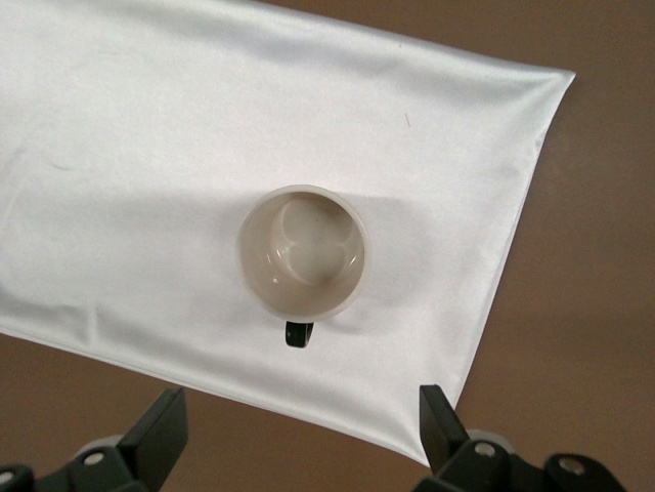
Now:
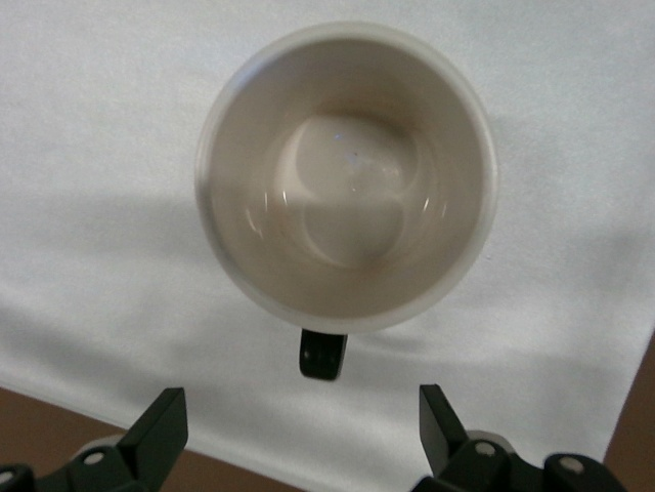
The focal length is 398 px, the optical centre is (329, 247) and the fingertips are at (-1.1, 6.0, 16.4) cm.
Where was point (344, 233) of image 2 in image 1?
[311, 266]
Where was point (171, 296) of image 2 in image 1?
[207, 303]
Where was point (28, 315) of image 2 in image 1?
[119, 316]
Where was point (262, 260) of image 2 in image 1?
[266, 286]
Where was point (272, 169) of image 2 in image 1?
[269, 229]
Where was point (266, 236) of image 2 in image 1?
[267, 270]
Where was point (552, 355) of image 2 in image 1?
[432, 333]
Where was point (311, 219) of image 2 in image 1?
[292, 257]
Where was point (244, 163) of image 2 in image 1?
[255, 235]
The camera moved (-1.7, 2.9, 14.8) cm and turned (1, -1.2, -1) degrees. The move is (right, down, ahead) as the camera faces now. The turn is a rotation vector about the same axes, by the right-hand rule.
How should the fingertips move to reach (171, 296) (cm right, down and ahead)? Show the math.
Match in image 1: (207, 303)
Lens distortion: small
With the camera's turn undone = (207, 303) rotated by (-1, 1.2, 1) degrees = (215, 308)
Shift in x = 215 - 171 = 44 px
Pixels from centre = 215 - 329 = -114 px
Depth = (focal length * move right - pixels from centre * move ahead) / shift = (398 * (-1.7) - (-114) * 14.8) / 44 = (-676.6 - (-1687.2)) / 44 = 1010.6 / 44 = 23.0 cm
Right of the camera = (x - centre x) * depth / focal length = (171 - 329) * 23.0 / 398 = -9.1 cm
Down from the camera = (y - centre y) * depth / focal length = (296 - 247) * 23.0 / 398 = 2.8 cm
From the fingertips = (right, down, depth) - fingertips = (-9.1, 2.8, 23.0) - (-1.1, 6.0, 16.4) = (-8.0, -3.2, 6.6) cm
Is that point where the fingertips would close? no
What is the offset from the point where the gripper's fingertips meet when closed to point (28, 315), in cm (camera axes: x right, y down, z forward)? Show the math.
Match in image 1: (119, 316)
Lens distortion: small
With the camera's turn undone = (119, 316) rotated by (-1, 1.2, 1) degrees = (128, 319)
Shift in x = 128 - 28 = 100 px
Pixels from centre = 128 - 329 = -201 px
Depth = (focal length * move right - pixels from centre * move ahead) / shift = (398 * (-1.7) - (-201) * 14.8) / 100 = (-676.6 - (-2974.8)) / 100 = 2298.2 / 100 = 23.0 cm
Right of the camera ~ -17.7 cm
Down from the camera ~ 3.9 cm
From the fingertips = (right, down, depth) - fingertips = (-17.7, 3.9, 23.0) - (-1.1, 6.0, 16.4) = (-16.6, -2.1, 6.6) cm
Is that point where the fingertips would close? no
